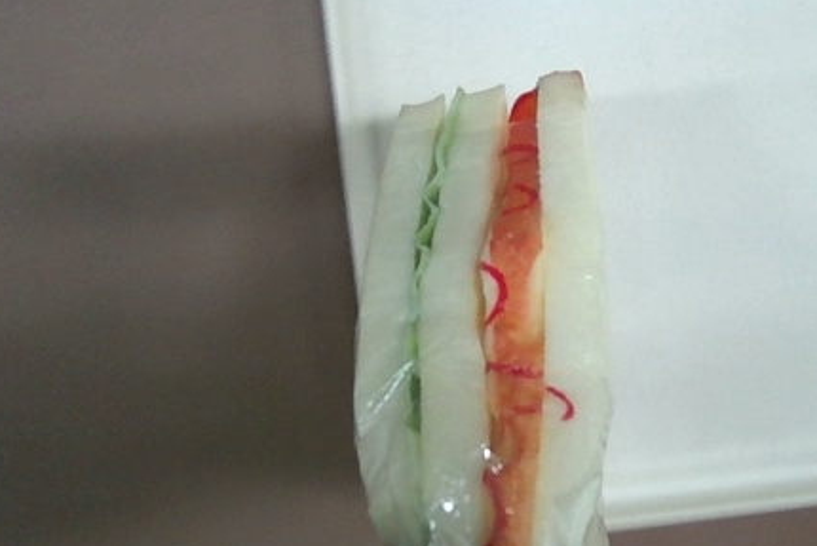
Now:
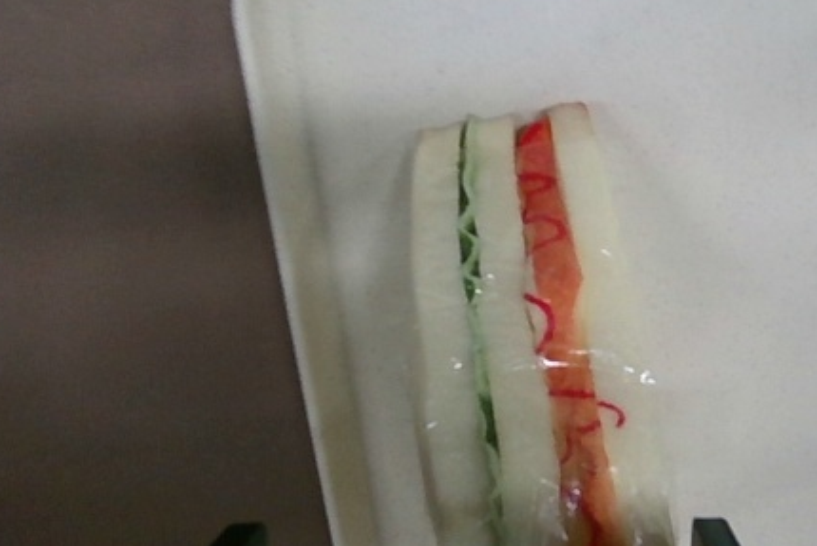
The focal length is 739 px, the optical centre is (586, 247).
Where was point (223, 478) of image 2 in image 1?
[281, 324]
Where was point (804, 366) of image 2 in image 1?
[748, 251]
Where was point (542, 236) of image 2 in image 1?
moved
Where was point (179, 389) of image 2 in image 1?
[251, 247]
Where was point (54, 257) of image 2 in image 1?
[159, 134]
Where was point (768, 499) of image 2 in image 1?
[717, 361]
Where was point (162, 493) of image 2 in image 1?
[232, 334]
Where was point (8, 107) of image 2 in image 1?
[133, 11]
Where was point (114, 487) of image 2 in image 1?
[195, 328]
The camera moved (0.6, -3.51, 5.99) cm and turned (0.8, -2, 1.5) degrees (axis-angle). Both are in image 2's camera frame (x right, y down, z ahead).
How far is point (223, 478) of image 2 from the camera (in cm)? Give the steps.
Same point in image 1: (281, 324)
Lens distortion: small
Corrected for the turn = (281, 324) rotated by (-0.8, 2, -1.5) degrees = (313, 341)
Parallax in y = 341 − 478 = -137 px
Pixels from centre = 341 − 247 = 94 px
Depth = (focal length × move down − pixels from centre × move ahead) / parallax = (739 × (-3.51) − 94 × 5.99) / (-137) = (-2593.89 − 563.06) / (-137) = -3156.95 / (-137) = 23.0 cm
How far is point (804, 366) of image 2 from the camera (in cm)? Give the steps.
Same point in image 1: (748, 251)
Lens distortion: small
Corrected for the turn = (748, 251) rotated by (-0.8, 2, -1.5) degrees = (775, 257)
Parallax in y = 257 − 366 = -109 px
Pixels from centre = 257 − 247 = 10 px
Depth = (focal length × move down − pixels from centre × move ahead) / parallax = (739 × (-3.51) − 10 × 5.99) / (-109) = (-2593.89 − 59.9) / (-109) = -2653.79 / (-109) = 24.3 cm
